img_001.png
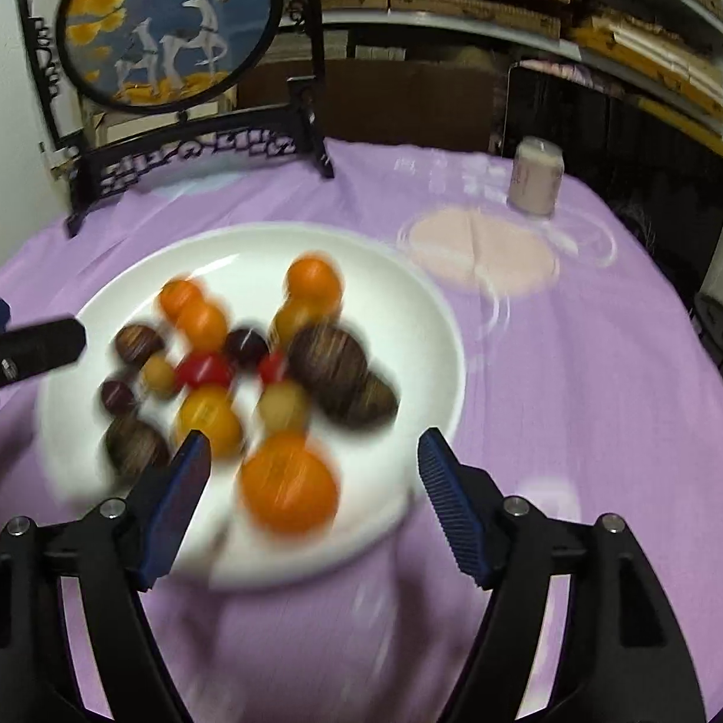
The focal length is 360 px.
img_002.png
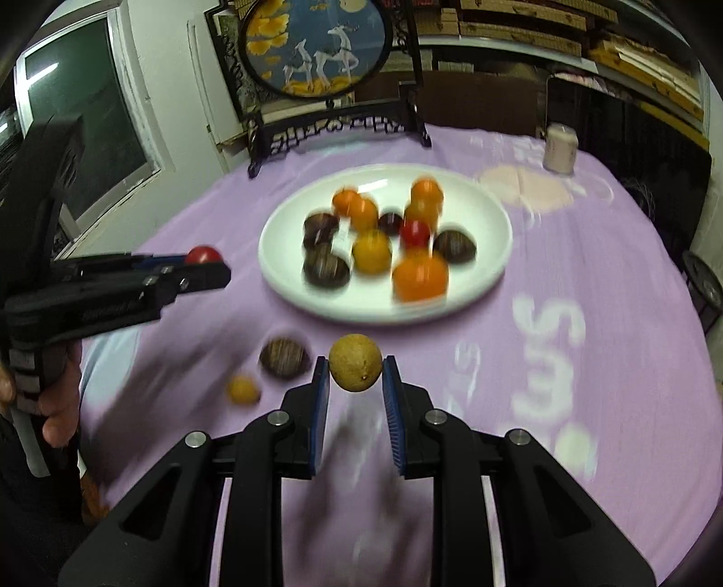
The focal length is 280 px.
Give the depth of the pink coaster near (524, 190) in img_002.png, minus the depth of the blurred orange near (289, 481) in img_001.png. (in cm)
20.0 centimeters.
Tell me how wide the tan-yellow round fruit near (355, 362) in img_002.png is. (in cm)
About 2.3 centimeters.
